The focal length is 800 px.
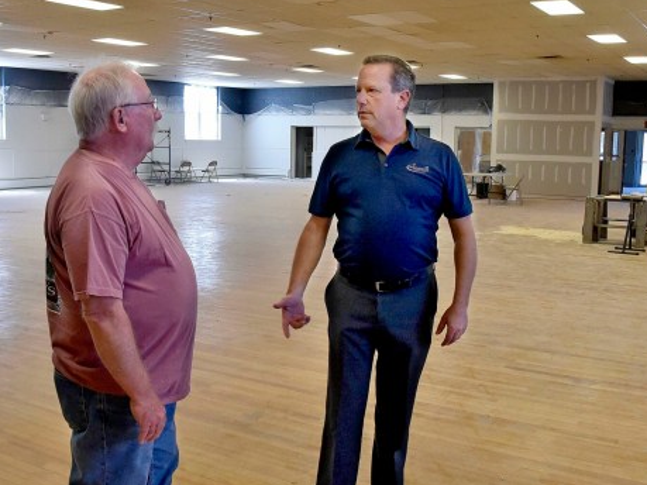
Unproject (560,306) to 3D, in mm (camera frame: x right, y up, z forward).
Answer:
(1989, -540, 6745)

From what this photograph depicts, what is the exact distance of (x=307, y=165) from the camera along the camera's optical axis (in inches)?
1098

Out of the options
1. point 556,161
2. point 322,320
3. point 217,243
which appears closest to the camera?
point 322,320

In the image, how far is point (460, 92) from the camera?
23686 mm

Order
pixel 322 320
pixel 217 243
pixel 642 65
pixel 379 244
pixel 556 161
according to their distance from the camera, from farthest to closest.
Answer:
pixel 556 161, pixel 642 65, pixel 217 243, pixel 322 320, pixel 379 244

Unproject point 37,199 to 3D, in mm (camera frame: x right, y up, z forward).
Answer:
(-6146, 921, 17167)

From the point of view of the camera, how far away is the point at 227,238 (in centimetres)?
1080

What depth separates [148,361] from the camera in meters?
1.95

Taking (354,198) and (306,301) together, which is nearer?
(354,198)

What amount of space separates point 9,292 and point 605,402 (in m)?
5.09

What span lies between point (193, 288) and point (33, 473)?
1635mm

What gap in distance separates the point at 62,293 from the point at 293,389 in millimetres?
2561

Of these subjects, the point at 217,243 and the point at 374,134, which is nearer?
the point at 374,134

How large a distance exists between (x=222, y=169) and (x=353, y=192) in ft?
81.7

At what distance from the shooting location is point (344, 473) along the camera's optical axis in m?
2.61

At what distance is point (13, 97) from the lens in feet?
65.8

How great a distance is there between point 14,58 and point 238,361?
49.8 feet

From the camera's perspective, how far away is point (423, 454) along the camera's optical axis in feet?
11.3

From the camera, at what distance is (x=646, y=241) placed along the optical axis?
10.7m

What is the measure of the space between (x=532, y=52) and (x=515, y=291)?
8806mm

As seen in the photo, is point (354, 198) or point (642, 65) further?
point (642, 65)

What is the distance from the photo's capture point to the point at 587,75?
64.1 feet

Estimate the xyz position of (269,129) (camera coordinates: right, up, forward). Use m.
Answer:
(-1.83, 3.87, 27.48)
